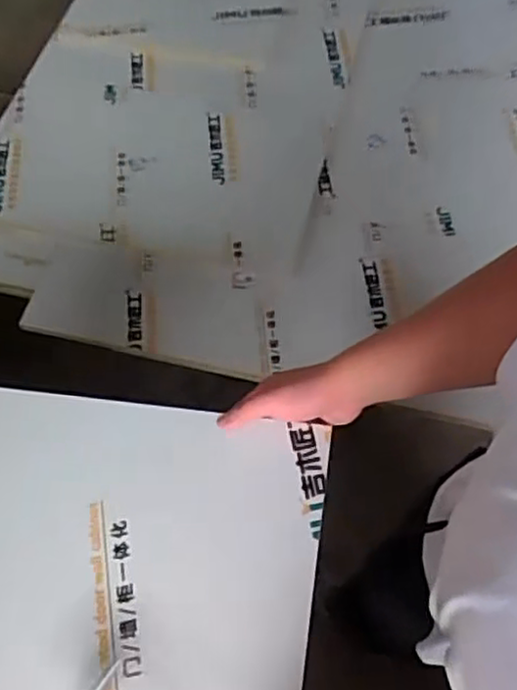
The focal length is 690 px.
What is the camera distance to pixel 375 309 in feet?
4.16

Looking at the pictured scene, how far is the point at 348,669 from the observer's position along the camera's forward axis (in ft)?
4.31

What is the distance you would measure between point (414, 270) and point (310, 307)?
224mm

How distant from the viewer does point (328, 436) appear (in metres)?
0.70

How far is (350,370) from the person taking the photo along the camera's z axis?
632mm

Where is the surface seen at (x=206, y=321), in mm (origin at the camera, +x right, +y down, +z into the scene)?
(-96, -41, 1266)

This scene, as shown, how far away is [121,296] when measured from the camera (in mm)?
1286

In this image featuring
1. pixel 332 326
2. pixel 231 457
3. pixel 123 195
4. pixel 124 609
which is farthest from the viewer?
pixel 123 195

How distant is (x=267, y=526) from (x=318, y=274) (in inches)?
28.72

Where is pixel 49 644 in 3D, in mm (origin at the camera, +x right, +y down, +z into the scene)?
(-187, 268, 613)

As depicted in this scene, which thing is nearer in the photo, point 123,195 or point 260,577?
point 260,577

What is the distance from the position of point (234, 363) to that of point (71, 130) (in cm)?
65.4

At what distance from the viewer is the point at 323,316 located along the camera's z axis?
128.9cm

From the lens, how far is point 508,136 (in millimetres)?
1520

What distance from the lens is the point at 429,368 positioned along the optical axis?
607 millimetres

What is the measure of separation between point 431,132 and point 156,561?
1.20m

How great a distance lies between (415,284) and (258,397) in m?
0.76

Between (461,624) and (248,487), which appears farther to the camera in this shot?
(248,487)

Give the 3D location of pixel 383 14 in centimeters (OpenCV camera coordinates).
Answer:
(31.7, -83.7, 176.4)

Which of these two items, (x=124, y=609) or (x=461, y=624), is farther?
(x=124, y=609)

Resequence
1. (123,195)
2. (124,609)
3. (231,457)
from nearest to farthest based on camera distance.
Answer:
1. (124,609)
2. (231,457)
3. (123,195)

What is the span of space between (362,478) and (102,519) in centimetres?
73.9

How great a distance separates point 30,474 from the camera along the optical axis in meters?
0.70
